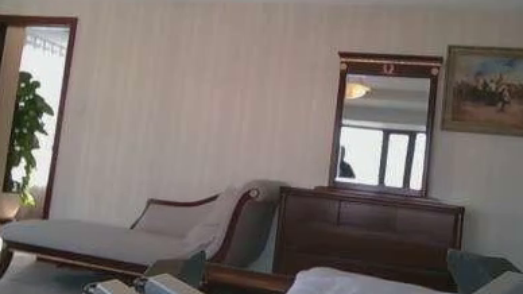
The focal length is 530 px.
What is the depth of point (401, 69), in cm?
374.0
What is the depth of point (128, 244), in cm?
344.7
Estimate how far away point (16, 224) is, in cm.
369.2
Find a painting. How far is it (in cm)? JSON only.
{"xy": [499, 91], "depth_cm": 361.2}
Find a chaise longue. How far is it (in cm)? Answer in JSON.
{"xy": [225, 225], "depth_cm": 324.1}
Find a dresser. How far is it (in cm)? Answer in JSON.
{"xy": [387, 236], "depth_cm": 324.2}
